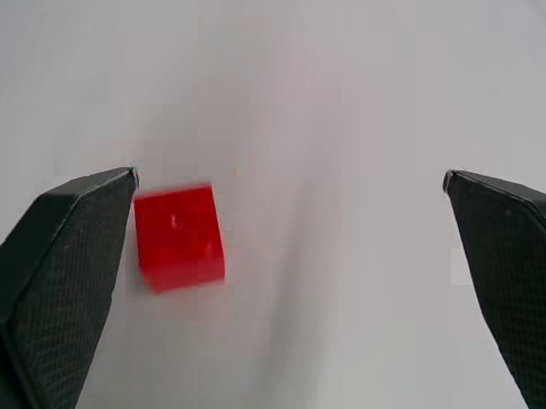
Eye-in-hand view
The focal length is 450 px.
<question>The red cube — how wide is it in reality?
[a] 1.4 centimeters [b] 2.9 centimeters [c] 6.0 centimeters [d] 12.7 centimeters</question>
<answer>b</answer>
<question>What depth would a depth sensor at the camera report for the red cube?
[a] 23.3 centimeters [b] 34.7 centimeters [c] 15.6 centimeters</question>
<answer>c</answer>
